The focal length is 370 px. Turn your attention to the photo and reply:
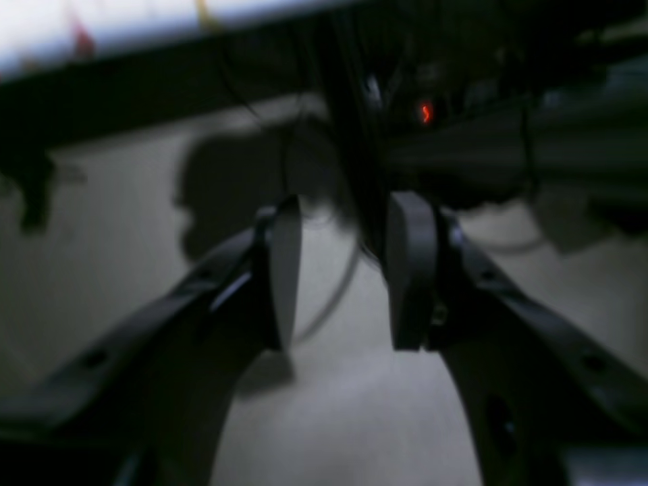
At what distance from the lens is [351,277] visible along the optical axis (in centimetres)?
33.4

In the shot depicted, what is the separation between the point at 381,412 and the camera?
36.0cm

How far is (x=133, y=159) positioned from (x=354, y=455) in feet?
1.13

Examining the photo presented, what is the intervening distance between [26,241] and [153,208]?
108mm

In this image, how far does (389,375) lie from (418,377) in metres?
0.03

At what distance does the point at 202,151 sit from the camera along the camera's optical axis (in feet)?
1.03

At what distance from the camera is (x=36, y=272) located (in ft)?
1.08

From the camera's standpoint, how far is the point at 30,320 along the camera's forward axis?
0.34 metres

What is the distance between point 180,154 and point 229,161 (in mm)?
40

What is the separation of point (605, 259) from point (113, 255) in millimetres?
461

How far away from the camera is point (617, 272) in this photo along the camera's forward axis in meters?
0.35

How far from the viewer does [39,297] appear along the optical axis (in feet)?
1.10

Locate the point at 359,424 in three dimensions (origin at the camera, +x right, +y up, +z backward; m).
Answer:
(0.036, -0.180, -0.361)

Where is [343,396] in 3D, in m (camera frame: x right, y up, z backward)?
(0.020, -0.150, -0.355)

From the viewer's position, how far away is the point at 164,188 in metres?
0.32

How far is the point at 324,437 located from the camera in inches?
14.33

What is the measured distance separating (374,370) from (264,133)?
239 millimetres

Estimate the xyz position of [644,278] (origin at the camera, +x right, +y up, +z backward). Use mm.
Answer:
(330, -36, -348)
